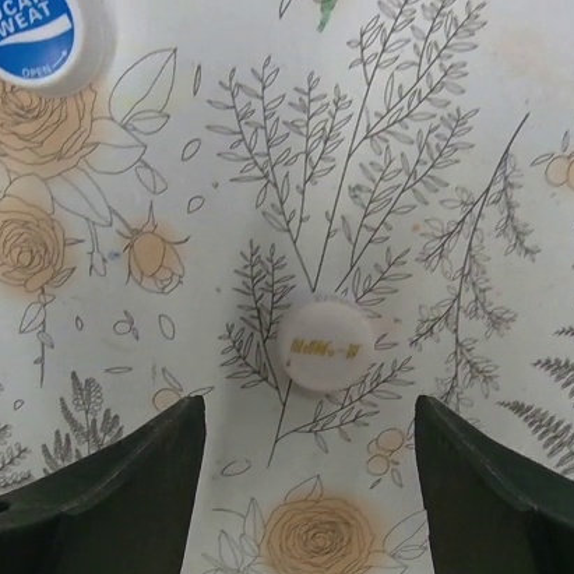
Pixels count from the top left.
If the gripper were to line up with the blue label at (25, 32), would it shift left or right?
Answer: I'm going with left.
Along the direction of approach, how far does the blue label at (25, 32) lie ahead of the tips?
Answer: 0.063m more.
